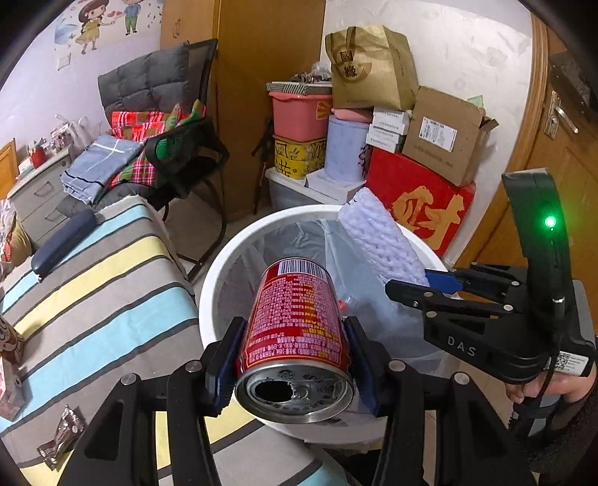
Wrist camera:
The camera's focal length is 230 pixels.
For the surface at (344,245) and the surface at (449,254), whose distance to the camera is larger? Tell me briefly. Looks like the surface at (449,254).
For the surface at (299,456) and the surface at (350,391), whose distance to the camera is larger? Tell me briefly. Looks like the surface at (299,456).
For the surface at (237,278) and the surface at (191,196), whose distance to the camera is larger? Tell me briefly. Looks like the surface at (191,196).
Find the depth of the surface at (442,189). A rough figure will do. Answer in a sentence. It's 60 centimetres away.
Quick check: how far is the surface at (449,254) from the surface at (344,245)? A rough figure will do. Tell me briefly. roughly 81 centimetres
